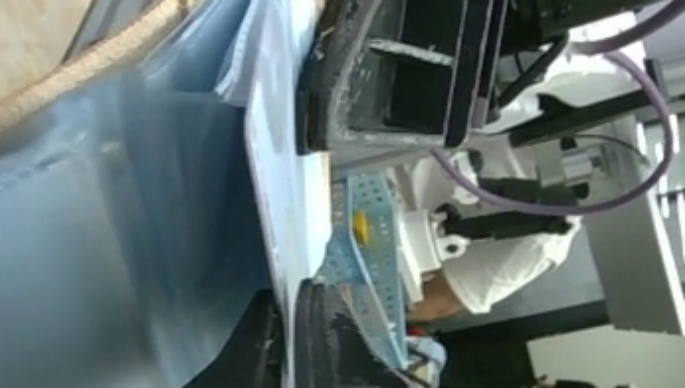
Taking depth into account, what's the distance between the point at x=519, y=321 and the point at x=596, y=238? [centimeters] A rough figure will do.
436

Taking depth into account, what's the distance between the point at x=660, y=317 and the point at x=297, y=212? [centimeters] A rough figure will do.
100

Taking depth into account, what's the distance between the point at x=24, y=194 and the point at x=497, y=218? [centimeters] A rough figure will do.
144

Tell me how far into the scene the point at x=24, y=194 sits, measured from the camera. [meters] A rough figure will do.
0.11

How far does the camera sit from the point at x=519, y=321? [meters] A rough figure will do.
5.40

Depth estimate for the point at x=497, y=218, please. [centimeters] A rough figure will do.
151

